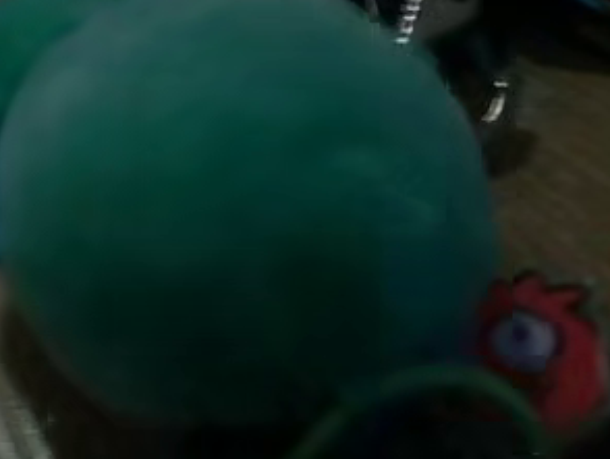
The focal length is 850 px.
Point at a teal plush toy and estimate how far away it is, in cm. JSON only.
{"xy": [220, 187], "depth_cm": 8.5}
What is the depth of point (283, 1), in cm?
9.6
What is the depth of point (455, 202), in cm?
9.5
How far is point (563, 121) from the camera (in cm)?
16.2
